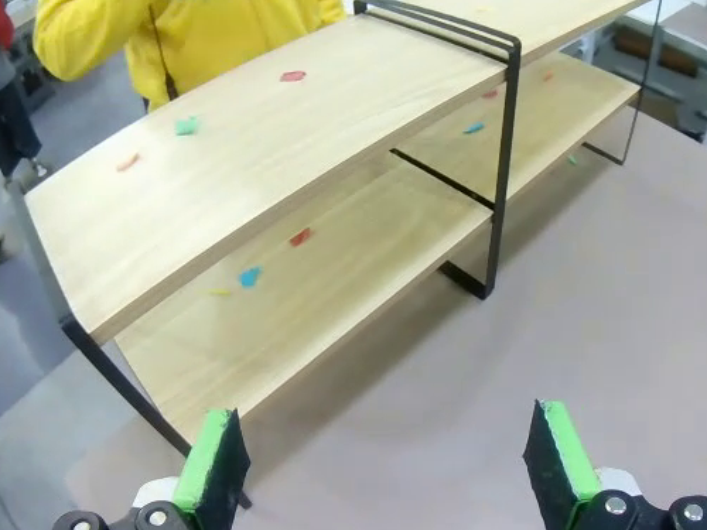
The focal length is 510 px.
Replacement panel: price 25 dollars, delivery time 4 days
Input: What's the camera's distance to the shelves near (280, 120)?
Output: Roughly 40.0 cm.
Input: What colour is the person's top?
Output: Yellow
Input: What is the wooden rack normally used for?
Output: Holding or displaying items
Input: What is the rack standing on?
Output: It is standing on a plain, light greyish table.
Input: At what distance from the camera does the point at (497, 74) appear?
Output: Roughly 42.2 cm.
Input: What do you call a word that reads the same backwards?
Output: A palindrome
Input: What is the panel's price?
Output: 25 dollars
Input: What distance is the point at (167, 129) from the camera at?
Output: Roughly 42.1 cm.
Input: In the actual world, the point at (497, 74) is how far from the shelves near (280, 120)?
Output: Roughly 19.4 cm.
